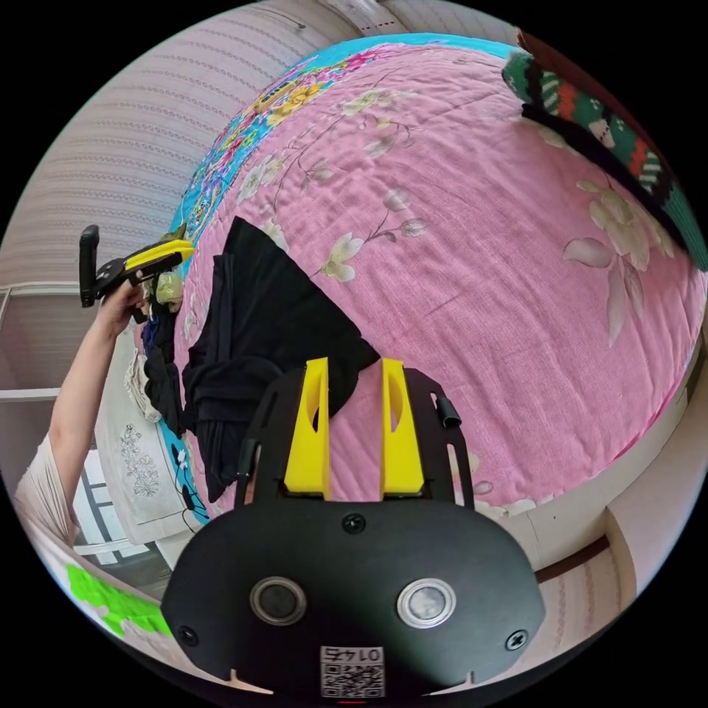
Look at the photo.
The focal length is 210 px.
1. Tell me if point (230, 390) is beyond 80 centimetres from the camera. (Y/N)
N
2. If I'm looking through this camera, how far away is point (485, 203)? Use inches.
Roughly 6.1 inches.
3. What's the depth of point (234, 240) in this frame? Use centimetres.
That's 39.4 centimetres.
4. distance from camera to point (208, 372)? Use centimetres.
Depth: 44.1 centimetres.
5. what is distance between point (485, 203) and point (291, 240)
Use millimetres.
The distance is about 295 millimetres.
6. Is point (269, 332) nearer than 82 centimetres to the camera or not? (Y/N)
Y
